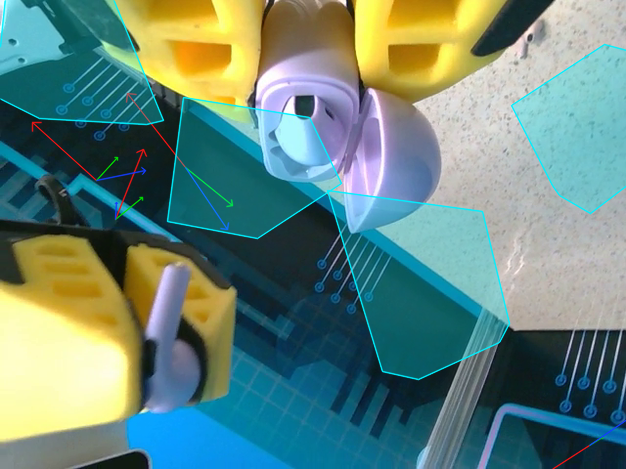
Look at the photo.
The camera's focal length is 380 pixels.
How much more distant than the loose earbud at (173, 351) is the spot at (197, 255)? Approx. 5.6cm
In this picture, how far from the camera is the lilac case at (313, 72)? Approx. 6.5cm
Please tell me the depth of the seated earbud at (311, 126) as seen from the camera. Approx. 6.8cm
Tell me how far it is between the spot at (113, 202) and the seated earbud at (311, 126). Approx. 65.2cm
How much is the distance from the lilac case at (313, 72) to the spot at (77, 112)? Approx. 72.4cm
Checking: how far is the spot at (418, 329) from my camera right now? Approx. 74.7cm
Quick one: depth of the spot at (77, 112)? Approx. 64.1cm
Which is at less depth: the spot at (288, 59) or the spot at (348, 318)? The spot at (288, 59)
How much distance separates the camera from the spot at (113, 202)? Approx. 62.9cm
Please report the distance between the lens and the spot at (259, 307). Approx. 66.5cm
